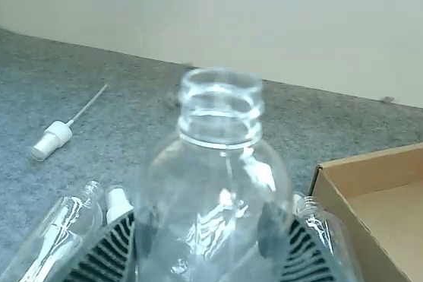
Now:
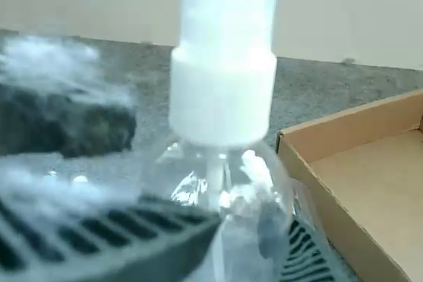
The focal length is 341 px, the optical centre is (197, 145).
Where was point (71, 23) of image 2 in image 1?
[116, 39]
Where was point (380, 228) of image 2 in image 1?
[416, 274]
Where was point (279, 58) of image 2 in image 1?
[315, 90]
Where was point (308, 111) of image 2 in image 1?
[345, 146]
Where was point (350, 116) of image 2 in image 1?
[391, 156]
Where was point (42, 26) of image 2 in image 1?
[88, 40]
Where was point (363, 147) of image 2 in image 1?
[401, 188]
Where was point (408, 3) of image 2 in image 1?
out of view
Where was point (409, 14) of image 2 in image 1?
out of view
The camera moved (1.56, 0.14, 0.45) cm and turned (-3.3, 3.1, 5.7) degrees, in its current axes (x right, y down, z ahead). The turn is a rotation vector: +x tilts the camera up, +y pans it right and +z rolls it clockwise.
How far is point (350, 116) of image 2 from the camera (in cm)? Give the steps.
In image 1: (391, 156)
Lens distortion: small
Corrected for the turn = (391, 156) rotated by (3.3, -3.1, -5.7) degrees = (367, 118)
Shift in x = 367 - 350 = 17 px
Pixels from centre = 367 - 197 = 170 px
Depth = (focal length · move right - pixels from centre · move ahead) / shift = (341 · 1.56 - 170 · 0.45) / 17 = (531.96 - 76.5) / 17 = 455.46 / 17 = 26.8 cm
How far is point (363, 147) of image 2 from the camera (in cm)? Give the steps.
In image 1: (401, 188)
Lens distortion: small
Corrected for the turn = (401, 188) rotated by (3.3, -3.1, -5.7) degrees = (378, 148)
Shift in x = 378 - 363 = 15 px
Pixels from centre = 378 - 197 = 181 px
Depth = (focal length · move right - pixels from centre · move ahead) / shift = (341 · 1.56 - 181 · 0.45) / 15 = (531.96 - 81.45) / 15 = 450.51 / 15 = 30.0 cm
